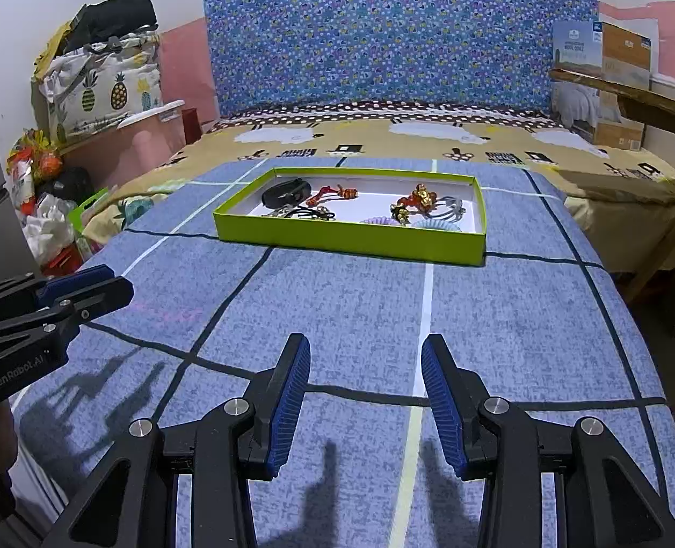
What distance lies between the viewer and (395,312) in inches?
9.55

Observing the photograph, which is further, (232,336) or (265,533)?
(232,336)

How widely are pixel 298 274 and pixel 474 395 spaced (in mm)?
225

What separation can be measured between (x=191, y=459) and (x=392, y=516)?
10.9 cm

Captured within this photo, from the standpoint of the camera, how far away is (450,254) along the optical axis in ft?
0.91

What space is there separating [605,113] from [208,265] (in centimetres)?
139.1

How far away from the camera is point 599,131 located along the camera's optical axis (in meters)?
0.88

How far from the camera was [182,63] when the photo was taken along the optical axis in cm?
134.7

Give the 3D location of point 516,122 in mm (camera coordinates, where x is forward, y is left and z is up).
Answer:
(1136, -744, 636)

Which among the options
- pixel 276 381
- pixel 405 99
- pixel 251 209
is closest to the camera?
pixel 276 381

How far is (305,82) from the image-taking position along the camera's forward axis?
1.38 meters

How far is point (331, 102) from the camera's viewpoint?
1420mm

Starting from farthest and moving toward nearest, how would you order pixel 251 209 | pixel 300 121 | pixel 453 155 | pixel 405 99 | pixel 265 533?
pixel 405 99 > pixel 300 121 > pixel 453 155 > pixel 251 209 > pixel 265 533

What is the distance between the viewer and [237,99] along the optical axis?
1.47 m

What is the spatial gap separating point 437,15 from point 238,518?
1.63 m

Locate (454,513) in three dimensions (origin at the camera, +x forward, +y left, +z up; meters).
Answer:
(0.121, -0.053, -0.116)

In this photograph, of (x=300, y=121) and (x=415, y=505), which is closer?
(x=415, y=505)

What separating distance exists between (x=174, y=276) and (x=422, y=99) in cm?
142.4

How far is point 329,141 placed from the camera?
36.76 inches

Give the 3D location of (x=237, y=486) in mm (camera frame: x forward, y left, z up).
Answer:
(54, 21, -43)

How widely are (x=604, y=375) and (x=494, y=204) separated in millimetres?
264

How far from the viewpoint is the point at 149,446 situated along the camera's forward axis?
0.201 ft

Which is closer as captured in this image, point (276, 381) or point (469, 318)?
point (276, 381)
